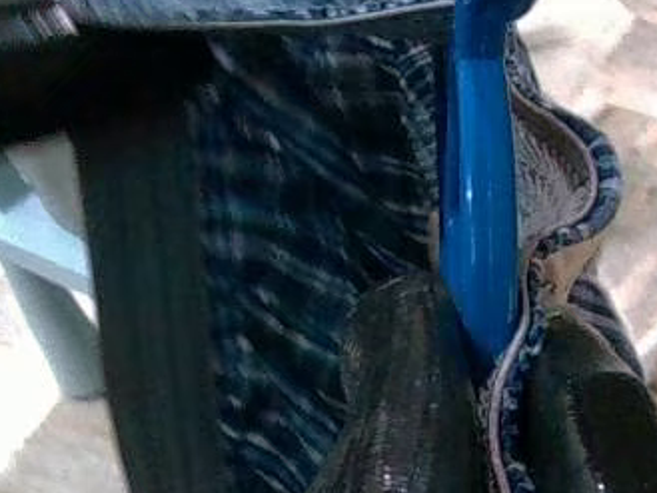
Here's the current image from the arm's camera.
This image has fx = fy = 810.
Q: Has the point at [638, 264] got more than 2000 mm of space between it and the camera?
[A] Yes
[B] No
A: B
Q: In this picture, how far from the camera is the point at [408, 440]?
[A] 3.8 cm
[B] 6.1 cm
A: B
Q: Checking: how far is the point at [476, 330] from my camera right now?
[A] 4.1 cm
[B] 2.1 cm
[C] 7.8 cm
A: C
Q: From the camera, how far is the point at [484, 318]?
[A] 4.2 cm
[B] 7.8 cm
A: B
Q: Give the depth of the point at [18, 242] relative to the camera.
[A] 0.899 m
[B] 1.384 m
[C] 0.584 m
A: A
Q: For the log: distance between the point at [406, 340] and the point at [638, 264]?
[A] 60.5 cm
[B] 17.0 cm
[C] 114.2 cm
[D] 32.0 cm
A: C
